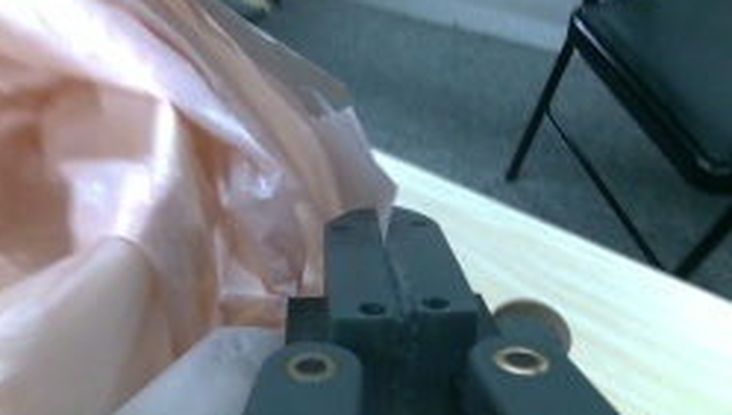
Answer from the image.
the spot at [283, 195] z-depth:
14cm
the spot at [701, 51] z-depth:
93cm
the spot at [527, 278] z-depth:
42cm
the spot at [224, 63] z-depth:
14cm
the spot at [298, 263] z-depth:
14cm
